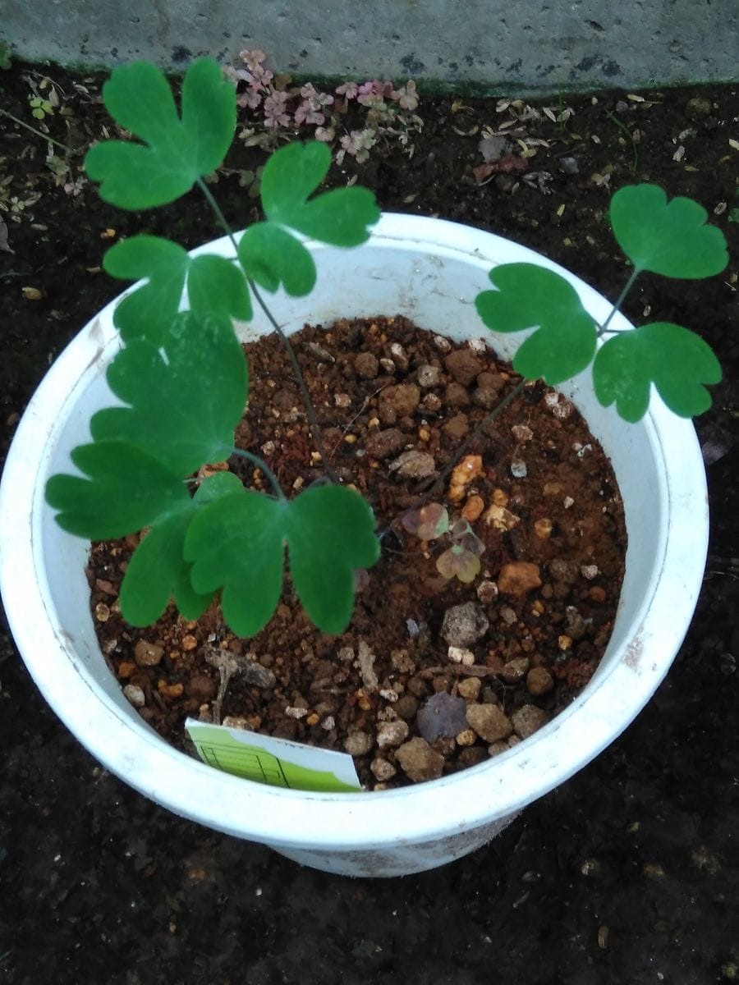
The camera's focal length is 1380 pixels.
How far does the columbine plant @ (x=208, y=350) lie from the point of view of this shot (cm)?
32.8 cm
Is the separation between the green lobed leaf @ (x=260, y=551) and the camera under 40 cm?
yes
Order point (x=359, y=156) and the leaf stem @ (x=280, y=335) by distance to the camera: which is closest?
the leaf stem @ (x=280, y=335)
